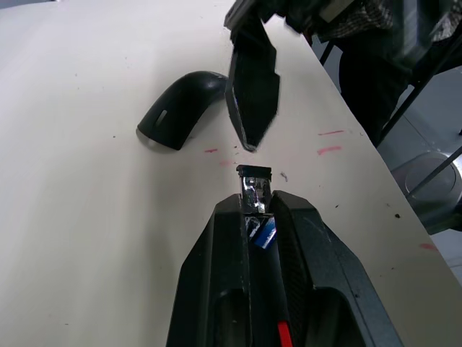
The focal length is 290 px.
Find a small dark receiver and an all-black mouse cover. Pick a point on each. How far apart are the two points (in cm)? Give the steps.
Small dark receiver: at (254, 189), depth ≈ 11.0 cm
All-black mouse cover: at (180, 109), depth ≈ 26.3 cm
Gap in the image plane ≈ 8.7 cm
Depth gap = 26.3 - 11.0 = 15.3 cm
Straight-line distance = sqrt(gap in the image plane^2 + depth gap^2) = sqrt(8.7^2 + 15.3^2) = 17.6 cm
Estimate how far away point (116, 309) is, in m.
0.17
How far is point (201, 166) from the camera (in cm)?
23.4
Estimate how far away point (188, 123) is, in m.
0.26
